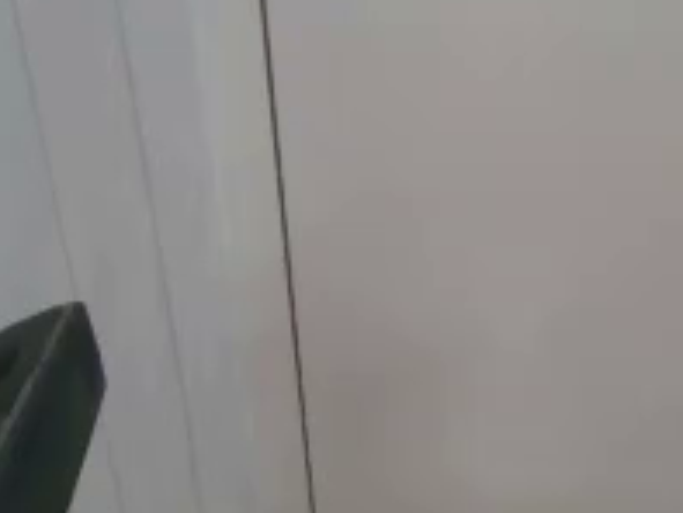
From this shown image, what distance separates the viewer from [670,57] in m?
0.529

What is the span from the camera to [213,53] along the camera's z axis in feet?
1.805

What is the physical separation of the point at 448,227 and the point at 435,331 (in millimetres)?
63

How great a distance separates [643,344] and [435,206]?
139 millimetres

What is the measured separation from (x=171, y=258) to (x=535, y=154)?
0.622 feet

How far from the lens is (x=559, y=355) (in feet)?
2.000

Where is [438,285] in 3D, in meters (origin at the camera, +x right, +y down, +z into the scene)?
(0.052, 0.016, 0.599)

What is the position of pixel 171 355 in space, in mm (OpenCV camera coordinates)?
(-71, 42, 482)

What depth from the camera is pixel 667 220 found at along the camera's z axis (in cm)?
56.7

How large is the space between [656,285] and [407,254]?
132 mm

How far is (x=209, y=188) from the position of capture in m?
0.557

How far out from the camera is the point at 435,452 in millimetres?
649

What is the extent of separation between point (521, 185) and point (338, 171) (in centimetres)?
9.2

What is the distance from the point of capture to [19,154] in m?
0.320

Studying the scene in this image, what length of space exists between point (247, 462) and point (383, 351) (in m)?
0.103

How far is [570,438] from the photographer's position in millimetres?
634

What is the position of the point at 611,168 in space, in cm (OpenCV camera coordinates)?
(13.4, -4.3, 55.7)

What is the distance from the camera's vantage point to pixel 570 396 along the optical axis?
2.041 ft
